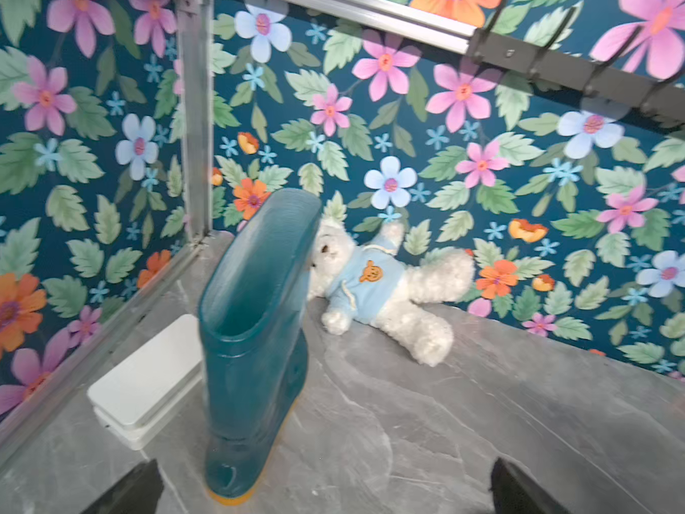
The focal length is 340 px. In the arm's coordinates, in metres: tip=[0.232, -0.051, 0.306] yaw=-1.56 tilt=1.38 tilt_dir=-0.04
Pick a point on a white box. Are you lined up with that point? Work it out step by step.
White box: at (147, 375)
Spot straight below the gripper: below the picture
Gap right in the picture ≈ -0.152 m
Gap up in the picture ≈ 0.203 m
Picture right, in the arm's axes = (cos(yaw), sin(yaw)) = (cos(-1.56), sin(-1.56)) = (0.011, -1.000)
Picture up, in the arm's axes = (-sin(yaw), cos(yaw)) = (1.000, 0.011)
Move = gap right × picture right + gap up × picture up = -0.152 × (0.011, -1.000) + 0.203 × (1.000, 0.011) = (0.201, 0.154) m
Target = tip + move = (0.232, -0.051) + (0.201, 0.154) = (0.433, 0.103) m
Distance to move = √(0.201² + 0.154²) = 0.253 m
Lined up (within 0.02 m)? 0.253 ≥ 0.02, so no
